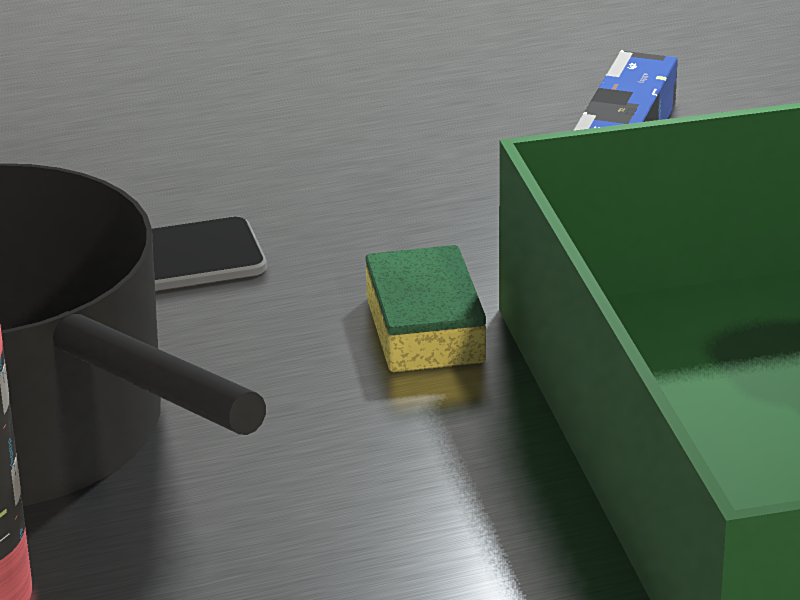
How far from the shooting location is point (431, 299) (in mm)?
1432

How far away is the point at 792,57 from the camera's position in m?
1.795

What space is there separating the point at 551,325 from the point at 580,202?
121mm

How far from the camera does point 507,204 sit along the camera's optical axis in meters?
1.424

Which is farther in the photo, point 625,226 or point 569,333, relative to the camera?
point 625,226

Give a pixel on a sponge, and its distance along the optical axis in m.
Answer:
(425, 308), 1.423 m

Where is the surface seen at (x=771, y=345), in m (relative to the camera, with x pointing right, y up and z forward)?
(0.226, -0.028, 1.436)

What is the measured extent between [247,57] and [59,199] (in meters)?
0.422

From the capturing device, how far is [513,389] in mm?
1405

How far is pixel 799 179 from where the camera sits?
147.8 centimetres

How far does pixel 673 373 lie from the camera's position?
4.630ft

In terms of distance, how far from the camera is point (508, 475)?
4.359 feet

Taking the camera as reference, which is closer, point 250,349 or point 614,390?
point 614,390

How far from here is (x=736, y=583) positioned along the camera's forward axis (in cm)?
110.8

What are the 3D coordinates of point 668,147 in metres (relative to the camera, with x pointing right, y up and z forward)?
(0.165, 0.093, 1.444)

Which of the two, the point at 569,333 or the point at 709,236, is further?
the point at 709,236

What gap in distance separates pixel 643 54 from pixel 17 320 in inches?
20.46

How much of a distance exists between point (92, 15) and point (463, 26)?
0.977 ft
